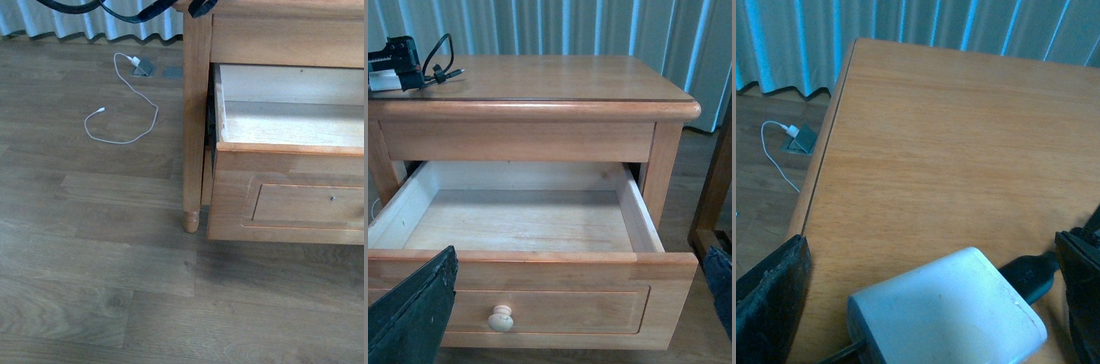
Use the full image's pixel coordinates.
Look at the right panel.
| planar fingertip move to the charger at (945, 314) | Right 0.3 cm, down 1.1 cm |
